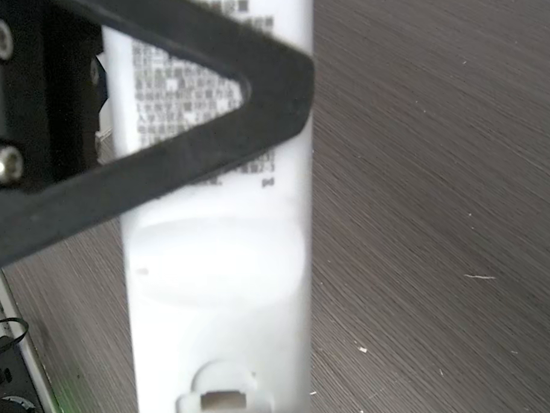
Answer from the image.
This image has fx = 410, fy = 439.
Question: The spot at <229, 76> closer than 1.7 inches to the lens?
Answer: no

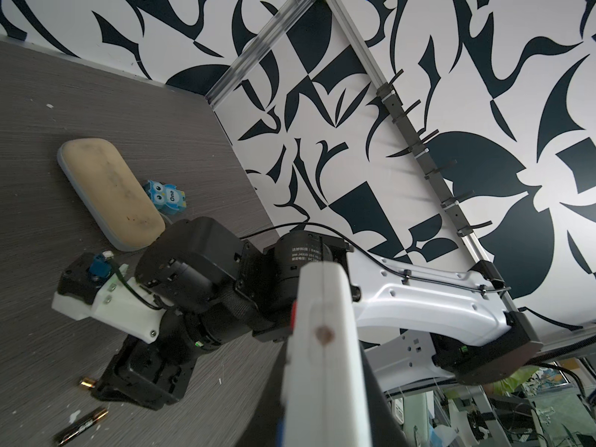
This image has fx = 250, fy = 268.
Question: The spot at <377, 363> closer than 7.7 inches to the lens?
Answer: no

